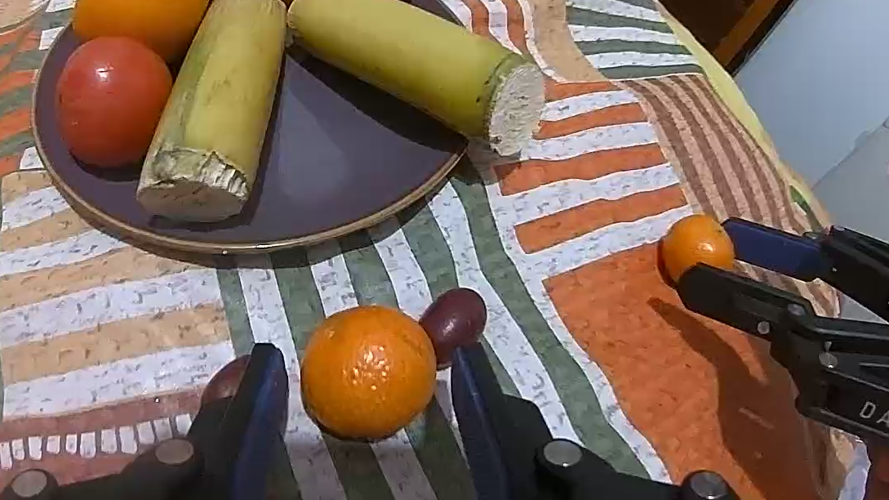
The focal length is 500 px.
depth at the small orange: 11.8cm.
the small orange physical width: 3.5cm.
closest between the dark plum and the dark purple plate: The dark plum.
